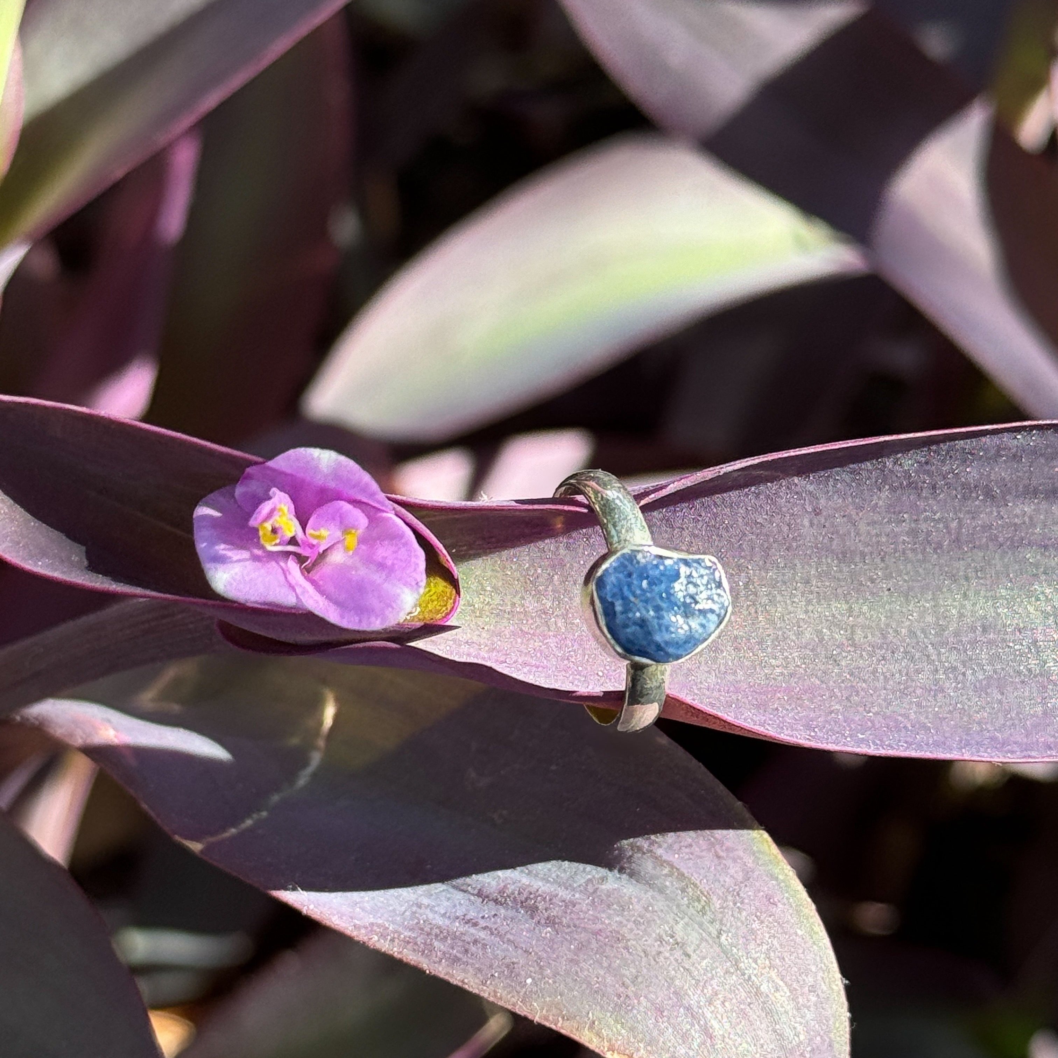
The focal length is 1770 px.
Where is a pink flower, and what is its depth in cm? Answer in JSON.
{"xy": [311, 542], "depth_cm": 14.6}
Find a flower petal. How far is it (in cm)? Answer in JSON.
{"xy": [310, 481], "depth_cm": 14.5}
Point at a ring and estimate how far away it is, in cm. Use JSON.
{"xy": [643, 599], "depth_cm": 14.1}
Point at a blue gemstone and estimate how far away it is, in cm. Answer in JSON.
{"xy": [660, 603], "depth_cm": 14.1}
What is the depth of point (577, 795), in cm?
16.1
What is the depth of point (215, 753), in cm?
16.8
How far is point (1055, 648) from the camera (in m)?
0.157
